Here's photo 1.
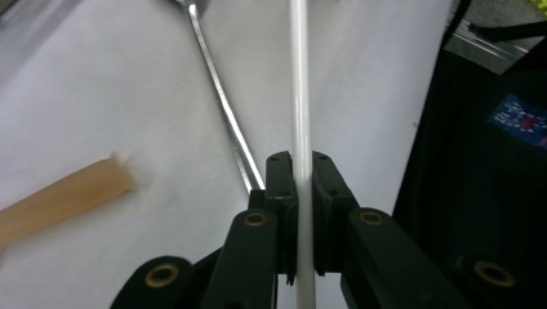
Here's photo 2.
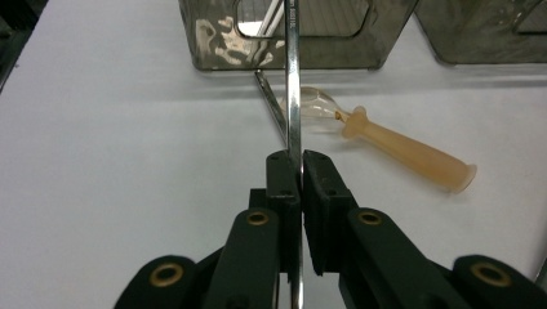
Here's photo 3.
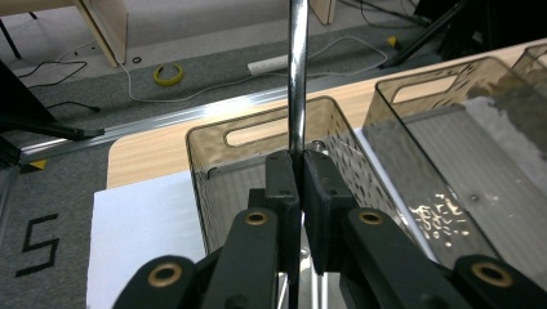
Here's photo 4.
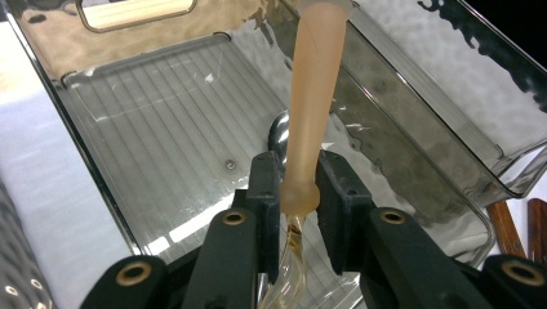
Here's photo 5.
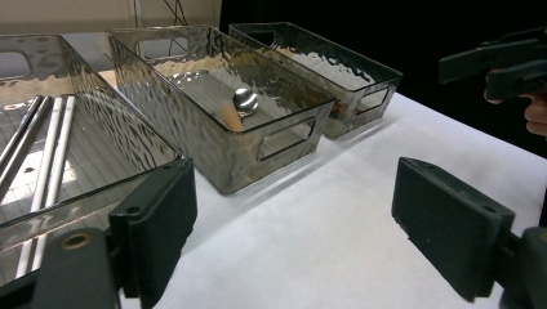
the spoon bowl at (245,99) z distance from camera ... 37.5 cm
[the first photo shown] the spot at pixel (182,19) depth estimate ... 17.3 cm
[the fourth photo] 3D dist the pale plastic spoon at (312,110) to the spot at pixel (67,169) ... 17.7 cm
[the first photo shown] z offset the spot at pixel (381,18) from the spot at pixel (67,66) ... 4.6 cm
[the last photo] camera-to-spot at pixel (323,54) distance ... 52.8 cm
